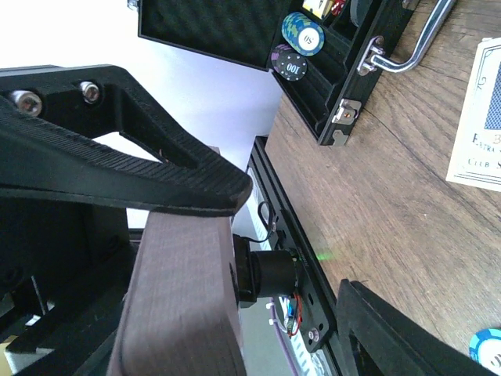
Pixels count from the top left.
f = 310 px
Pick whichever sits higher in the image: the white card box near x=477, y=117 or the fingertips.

the white card box near x=477, y=117

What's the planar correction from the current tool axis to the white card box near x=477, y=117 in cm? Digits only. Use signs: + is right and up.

13.9, 3.1

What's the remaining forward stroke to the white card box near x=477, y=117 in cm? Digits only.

11.9

